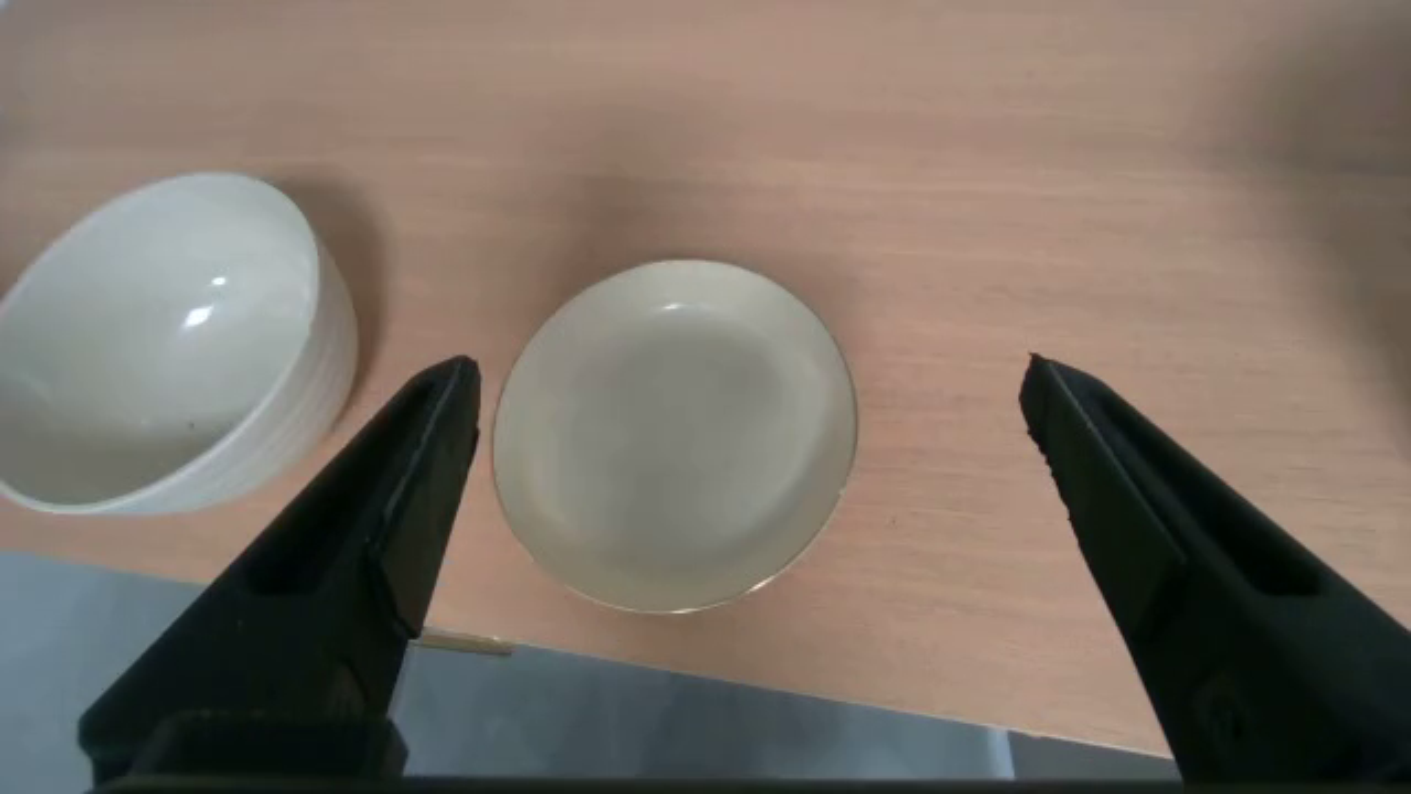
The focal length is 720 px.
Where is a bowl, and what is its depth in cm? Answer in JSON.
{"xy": [677, 411], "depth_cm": 32.1}
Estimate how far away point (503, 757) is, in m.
0.961
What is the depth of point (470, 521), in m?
0.323
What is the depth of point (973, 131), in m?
0.350
